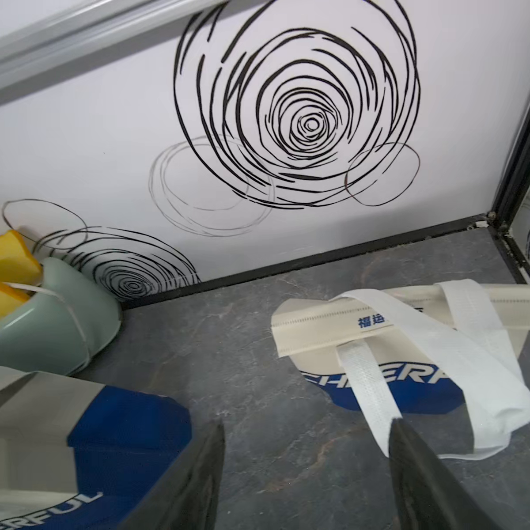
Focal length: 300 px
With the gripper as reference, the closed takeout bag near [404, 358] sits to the right.
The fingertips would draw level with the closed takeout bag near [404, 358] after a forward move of 14.7 cm.
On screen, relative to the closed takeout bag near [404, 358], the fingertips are lower.
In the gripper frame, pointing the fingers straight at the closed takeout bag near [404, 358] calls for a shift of 8.9 cm to the right and 10.9 cm down.
